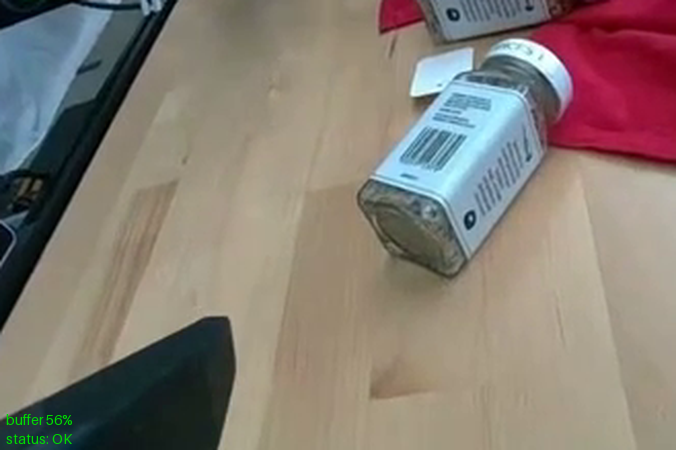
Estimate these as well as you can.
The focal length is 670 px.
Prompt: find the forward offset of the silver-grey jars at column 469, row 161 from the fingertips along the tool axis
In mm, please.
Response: 166 mm

